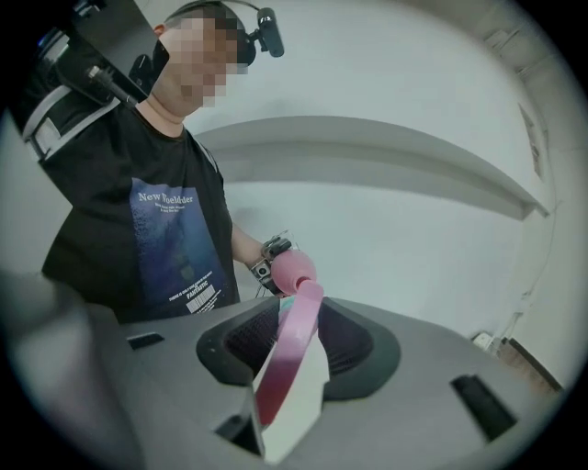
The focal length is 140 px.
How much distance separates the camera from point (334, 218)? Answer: 49.6 cm or so.
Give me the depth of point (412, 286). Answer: Around 48.0 cm.
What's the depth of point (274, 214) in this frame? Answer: 52.5 cm.
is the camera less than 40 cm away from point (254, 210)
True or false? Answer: False.
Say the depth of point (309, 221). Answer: Its depth is about 51.0 cm.
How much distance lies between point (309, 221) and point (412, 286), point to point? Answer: They're about 53.6 cm apart.
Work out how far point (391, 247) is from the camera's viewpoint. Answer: 47.7 cm.
